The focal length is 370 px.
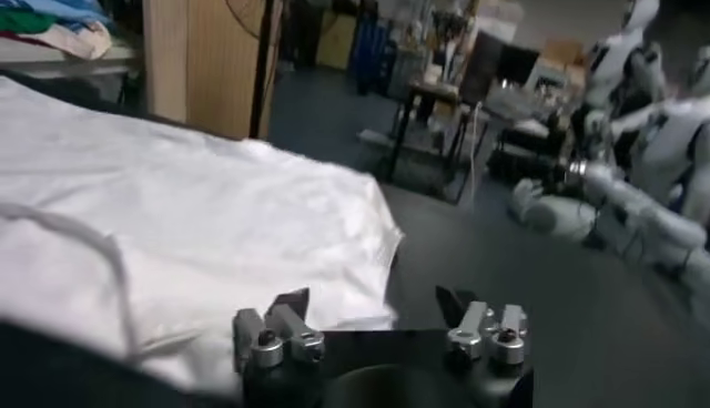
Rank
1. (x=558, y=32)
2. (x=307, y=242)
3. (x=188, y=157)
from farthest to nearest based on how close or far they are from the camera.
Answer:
(x=558, y=32)
(x=188, y=157)
(x=307, y=242)

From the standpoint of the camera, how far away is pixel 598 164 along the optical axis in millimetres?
1336

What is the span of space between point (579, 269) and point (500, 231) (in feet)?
0.332

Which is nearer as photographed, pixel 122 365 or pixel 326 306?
pixel 122 365

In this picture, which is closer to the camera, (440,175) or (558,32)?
(440,175)

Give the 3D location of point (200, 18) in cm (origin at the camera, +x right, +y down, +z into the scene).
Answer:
(-74.4, -91.0, 172.1)

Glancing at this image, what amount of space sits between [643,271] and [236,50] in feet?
6.004

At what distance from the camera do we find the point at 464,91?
5.193 ft

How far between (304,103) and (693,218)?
12.226 ft

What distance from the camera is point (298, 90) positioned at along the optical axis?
4822 millimetres

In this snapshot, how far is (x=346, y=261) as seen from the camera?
1.145 feet

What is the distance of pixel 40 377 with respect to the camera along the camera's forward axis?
0.651ft

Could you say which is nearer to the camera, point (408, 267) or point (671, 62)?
point (408, 267)

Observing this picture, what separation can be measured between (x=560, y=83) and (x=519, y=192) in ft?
10.686

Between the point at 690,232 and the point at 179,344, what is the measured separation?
60.93 inches

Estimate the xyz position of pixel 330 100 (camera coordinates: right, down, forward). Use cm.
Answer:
(-35.2, -142.6, 474.7)

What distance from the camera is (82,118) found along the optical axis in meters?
0.499

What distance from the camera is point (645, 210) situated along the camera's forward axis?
1.238m

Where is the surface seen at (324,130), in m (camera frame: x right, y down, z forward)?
(-0.315, -0.772, 3.538)

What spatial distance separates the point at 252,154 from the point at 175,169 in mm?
113

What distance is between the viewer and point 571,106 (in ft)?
8.325

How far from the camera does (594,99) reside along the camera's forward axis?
2.253 m

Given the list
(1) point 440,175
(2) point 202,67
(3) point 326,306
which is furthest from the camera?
(1) point 440,175
